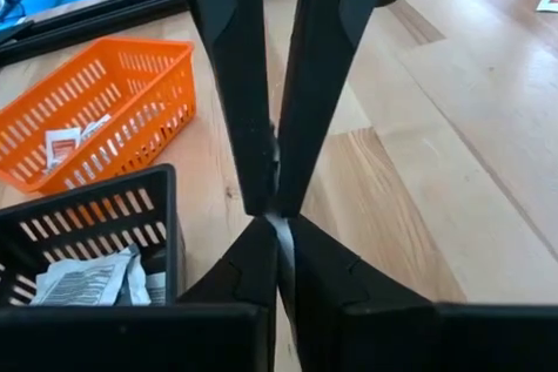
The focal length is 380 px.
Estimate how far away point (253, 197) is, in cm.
9.8
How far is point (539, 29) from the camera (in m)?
0.288
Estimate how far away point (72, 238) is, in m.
0.216
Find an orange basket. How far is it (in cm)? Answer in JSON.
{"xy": [92, 103], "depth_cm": 34.0}
